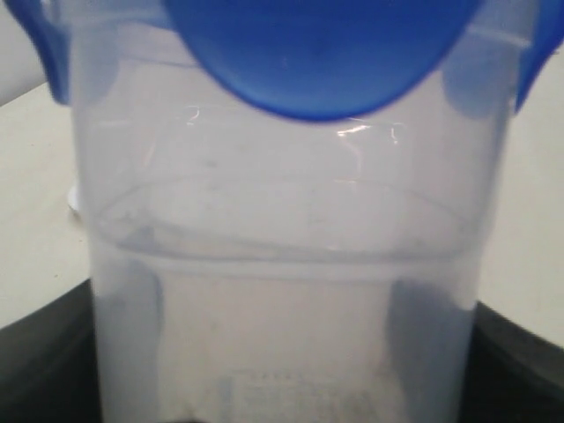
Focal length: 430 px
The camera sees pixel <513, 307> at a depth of 229 mm.
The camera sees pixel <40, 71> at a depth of 565 mm.
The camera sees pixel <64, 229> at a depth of 303 mm.
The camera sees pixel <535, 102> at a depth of 443 mm.
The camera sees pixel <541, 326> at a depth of 219 mm.
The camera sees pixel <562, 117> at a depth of 413 mm.
